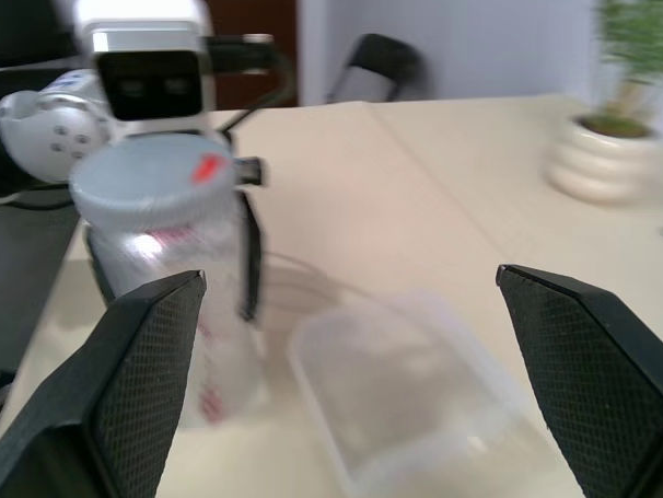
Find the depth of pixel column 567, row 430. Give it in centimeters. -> 7.8 cm
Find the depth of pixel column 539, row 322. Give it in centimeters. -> 8.7 cm
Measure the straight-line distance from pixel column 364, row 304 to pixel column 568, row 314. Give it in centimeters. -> 27.9 cm
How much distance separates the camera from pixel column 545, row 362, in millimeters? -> 85 mm
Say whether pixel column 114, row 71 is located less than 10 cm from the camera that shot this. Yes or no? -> no
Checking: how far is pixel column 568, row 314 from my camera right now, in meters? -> 0.077 m
